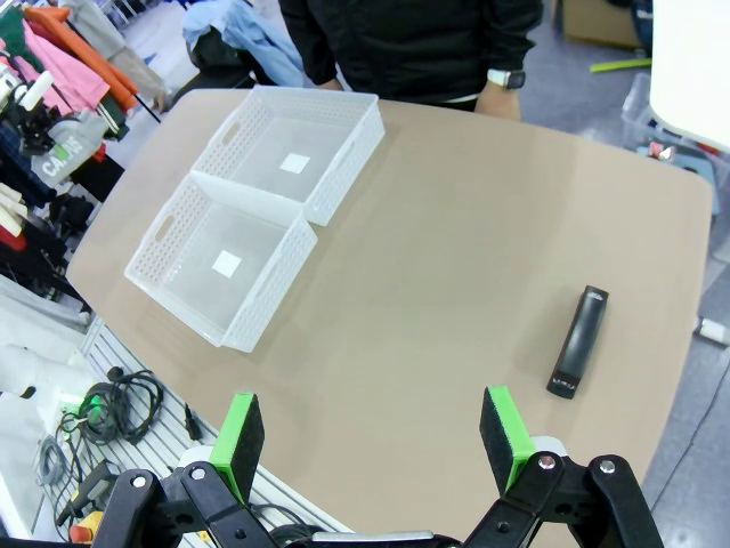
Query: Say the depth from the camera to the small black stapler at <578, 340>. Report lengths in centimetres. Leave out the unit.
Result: 37.4
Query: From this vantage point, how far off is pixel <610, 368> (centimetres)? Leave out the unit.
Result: 39.4
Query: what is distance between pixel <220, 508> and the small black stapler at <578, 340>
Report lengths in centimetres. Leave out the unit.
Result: 37.9
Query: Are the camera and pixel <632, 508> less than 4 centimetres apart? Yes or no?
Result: No
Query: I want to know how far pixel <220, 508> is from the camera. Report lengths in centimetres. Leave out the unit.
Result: 8.9
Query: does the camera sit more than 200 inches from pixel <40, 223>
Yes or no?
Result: No
